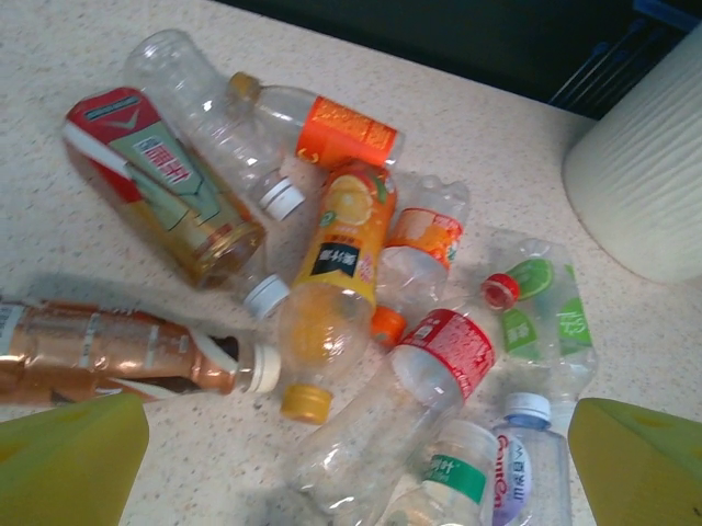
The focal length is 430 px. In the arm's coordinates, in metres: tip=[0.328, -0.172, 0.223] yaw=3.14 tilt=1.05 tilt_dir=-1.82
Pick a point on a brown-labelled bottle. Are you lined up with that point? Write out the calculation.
Brown-labelled bottle: pixel (64, 351)
Spot straight below the gripper: (226, 474)
Error right in the image ≈ -0.095 m
Error up in the image ≈ 0.049 m
Image right, in the arm's axes = (cos(yaw), sin(yaw)) = (cos(3.14), sin(3.14)) = (-1.000, 0.002)
Image up, in the arm's axes = (-sin(yaw), cos(yaw)) = (-0.002, -1.000)
Move = error right × image right + error up × image up = -0.095 × (-1.000, 0.002) + 0.049 × (-0.002, -1.000) = (0.095, -0.049) m
Target = tip + move = (0.328, -0.172) + (0.095, -0.049) = (0.423, -0.221) m
Distance to move = √(0.095² + (-0.049)²) = 0.107 m
Lined up (within 0.02 m)? 0.107 ≥ 0.02, so no
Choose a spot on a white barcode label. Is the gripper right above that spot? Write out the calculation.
White barcode label: pixel (11, 312)
Spot straight below the gripper: (226, 474)
Error right in the image ≈ -0.121 m
Error up in the image ≈ 0.064 m
Image right, in the arm's axes = (cos(yaw), sin(yaw)) = (cos(3.14), sin(3.14)) = (-1.000, 0.002)
Image up, in the arm's axes = (-sin(yaw), cos(yaw)) = (-0.002, -1.000)
Move = error right × image right + error up × image up = -0.121 × (-1.000, 0.002) + 0.064 × (-0.002, -1.000) = (0.121, -0.064) m
Target = tip + move = (0.328, -0.172) + (0.121, -0.064) = (0.449, -0.236) m
Distance to move = √(0.121² + (-0.064)²) = 0.137 m
Lined up (within 0.02 m)? 0.137 ≥ 0.02, so no
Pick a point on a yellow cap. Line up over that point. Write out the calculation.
Yellow cap: pixel (305, 402)
Spot straight below the gripper: (226, 474)
Error right in the image ≈ 0.035 m
Error up in the image ≈ 0.038 m
Image right, in the arm's axes = (cos(yaw), sin(yaw)) = (cos(3.14), sin(3.14)) = (-1.000, 0.002)
Image up, in the arm's axes = (-sin(yaw), cos(yaw)) = (-0.002, -1.000)
Move = error right × image right + error up × image up = 0.035 × (-1.000, 0.002) + 0.038 × (-0.002, -1.000) = (-0.035, -0.038) m
Target = tip + move = (0.328, -0.172) + (-0.035, -0.038) = (0.293, -0.210) m
Distance to move = √((-0.035)² + (-0.038)²) = 0.052 m
Already lined up (within 0.02 m)? 0.052 ≥ 0.02, so no
